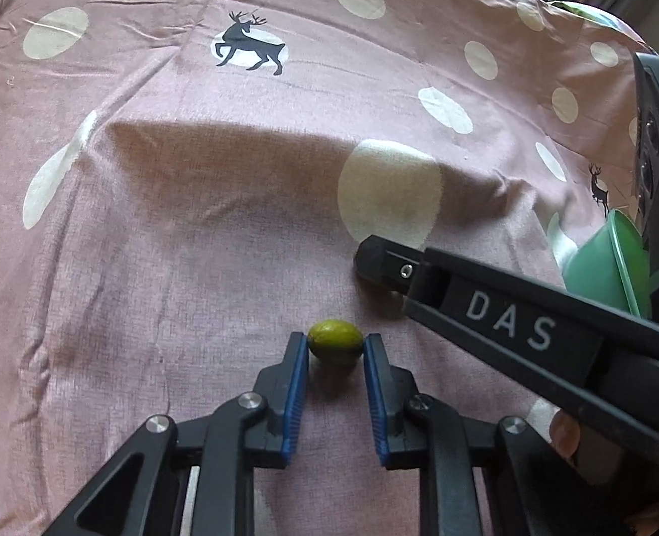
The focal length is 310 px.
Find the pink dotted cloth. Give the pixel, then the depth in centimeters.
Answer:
[188, 249], 12.5 centimeters

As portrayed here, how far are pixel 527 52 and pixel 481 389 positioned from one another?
53.3 centimetres

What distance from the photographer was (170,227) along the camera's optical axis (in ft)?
0.41

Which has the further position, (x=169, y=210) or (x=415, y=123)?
(x=415, y=123)

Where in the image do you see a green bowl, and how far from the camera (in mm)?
[605, 264], 147 mm

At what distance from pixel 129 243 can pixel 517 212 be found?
23.0cm

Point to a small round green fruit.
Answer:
(336,347)

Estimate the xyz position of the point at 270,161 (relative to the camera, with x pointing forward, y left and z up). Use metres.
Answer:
(0.138, 0.028, 0.050)

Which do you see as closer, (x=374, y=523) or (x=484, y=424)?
(x=484, y=424)

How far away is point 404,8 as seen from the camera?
28.3 cm

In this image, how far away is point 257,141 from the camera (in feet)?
0.44

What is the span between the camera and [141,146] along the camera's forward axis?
115mm

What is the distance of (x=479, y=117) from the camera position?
0.938 ft

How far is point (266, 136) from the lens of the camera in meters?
0.14

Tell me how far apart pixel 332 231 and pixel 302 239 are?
0.02m

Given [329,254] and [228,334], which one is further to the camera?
[329,254]

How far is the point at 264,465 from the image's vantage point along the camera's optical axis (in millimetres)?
68

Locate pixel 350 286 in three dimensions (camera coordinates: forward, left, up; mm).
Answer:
(147, -10, -9)

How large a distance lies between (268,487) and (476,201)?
0.641 ft

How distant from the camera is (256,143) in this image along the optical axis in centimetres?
13.4
